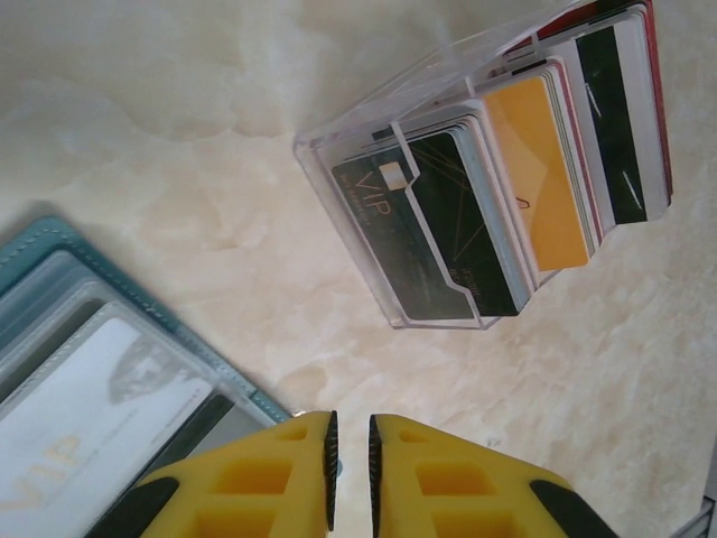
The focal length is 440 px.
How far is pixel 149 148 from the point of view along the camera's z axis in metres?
0.153

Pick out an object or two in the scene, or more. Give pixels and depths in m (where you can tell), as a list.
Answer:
- credit cards (538, 168): 0.175 m
- clear tray (346, 140)

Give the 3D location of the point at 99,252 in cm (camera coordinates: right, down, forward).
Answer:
(-8.6, -0.7, 15.0)

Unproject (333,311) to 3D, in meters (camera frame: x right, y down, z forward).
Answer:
(-0.008, 0.018, 0.206)

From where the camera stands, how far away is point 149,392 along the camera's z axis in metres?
0.157

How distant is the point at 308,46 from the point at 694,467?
63.6 cm

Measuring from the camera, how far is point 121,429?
6.04 inches

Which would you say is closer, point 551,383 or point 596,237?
point 596,237

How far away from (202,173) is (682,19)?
37.7 cm

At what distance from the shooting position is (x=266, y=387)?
0.636ft

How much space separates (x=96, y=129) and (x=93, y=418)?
0.097m

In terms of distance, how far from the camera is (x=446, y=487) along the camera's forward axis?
2.79 inches

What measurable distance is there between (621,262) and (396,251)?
241 mm

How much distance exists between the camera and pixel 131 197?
153 millimetres

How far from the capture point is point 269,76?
171mm

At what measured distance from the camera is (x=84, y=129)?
142 millimetres

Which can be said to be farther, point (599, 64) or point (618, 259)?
point (618, 259)

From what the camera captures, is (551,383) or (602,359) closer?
(551,383)
